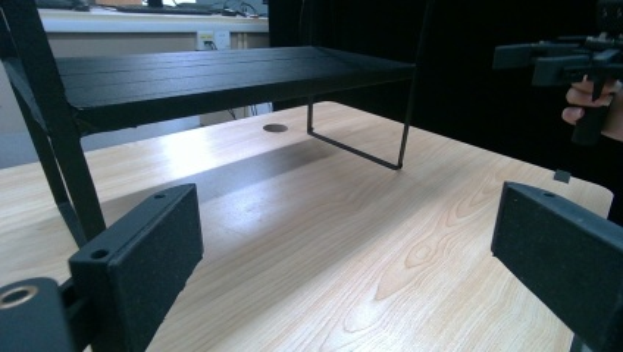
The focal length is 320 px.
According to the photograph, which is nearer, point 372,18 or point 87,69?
point 87,69

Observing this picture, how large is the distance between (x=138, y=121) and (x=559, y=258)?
209 mm

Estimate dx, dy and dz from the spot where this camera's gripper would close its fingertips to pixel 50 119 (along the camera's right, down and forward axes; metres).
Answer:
(-0.141, -0.036, 0.046)

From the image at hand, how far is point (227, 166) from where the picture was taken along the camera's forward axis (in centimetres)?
48.9

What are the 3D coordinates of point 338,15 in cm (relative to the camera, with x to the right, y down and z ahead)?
(12.9, -77.6, 152.9)

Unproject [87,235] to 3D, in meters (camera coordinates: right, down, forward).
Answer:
(-0.139, 0.037, 0.197)

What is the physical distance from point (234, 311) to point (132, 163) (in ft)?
1.05

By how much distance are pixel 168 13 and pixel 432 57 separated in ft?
4.00

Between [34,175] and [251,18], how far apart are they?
1.53m

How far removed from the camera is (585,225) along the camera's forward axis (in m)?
0.07

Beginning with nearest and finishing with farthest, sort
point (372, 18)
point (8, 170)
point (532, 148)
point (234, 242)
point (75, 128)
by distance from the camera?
1. point (75, 128)
2. point (234, 242)
3. point (8, 170)
4. point (532, 148)
5. point (372, 18)

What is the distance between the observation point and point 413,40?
1281mm

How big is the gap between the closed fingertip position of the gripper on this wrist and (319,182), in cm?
35.0

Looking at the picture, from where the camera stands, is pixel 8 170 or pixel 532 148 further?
pixel 532 148

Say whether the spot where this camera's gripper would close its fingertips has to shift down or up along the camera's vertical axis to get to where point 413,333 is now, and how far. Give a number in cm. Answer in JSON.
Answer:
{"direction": "down", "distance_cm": 11.8}

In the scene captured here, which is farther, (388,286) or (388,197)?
(388,197)

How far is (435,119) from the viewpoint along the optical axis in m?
1.29

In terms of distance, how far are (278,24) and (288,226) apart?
1371 millimetres

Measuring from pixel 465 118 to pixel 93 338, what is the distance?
132.5 centimetres

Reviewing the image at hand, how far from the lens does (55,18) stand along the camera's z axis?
1131mm

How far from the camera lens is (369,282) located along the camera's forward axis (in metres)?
0.30

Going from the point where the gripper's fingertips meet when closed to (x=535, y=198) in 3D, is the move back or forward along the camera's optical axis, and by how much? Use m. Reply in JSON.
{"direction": "back", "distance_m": 0.031}

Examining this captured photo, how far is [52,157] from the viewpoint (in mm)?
332

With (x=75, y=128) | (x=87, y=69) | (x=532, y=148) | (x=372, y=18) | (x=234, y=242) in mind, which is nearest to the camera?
(x=75, y=128)

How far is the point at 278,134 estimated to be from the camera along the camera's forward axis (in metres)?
0.62

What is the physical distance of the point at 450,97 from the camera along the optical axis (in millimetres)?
1224

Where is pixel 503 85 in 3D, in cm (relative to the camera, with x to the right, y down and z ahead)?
(65.4, -31.1, 108.5)
